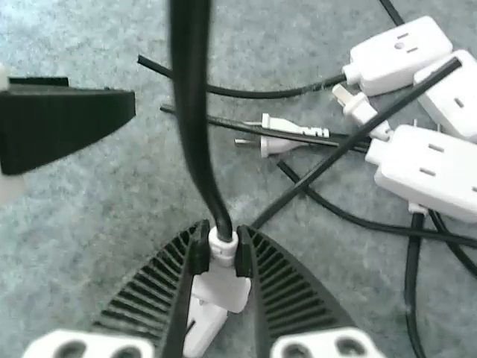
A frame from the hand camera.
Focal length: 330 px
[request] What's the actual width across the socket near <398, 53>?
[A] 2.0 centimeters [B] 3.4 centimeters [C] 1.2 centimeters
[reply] [B] 3.4 centimeters
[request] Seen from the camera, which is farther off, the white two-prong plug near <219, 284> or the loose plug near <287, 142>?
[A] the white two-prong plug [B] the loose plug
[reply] [B] the loose plug
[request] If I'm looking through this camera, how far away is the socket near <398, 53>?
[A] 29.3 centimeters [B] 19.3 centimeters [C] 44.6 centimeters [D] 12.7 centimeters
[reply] [B] 19.3 centimeters
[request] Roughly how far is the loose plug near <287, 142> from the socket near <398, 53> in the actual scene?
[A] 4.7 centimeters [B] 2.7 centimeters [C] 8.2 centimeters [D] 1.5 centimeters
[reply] [C] 8.2 centimeters
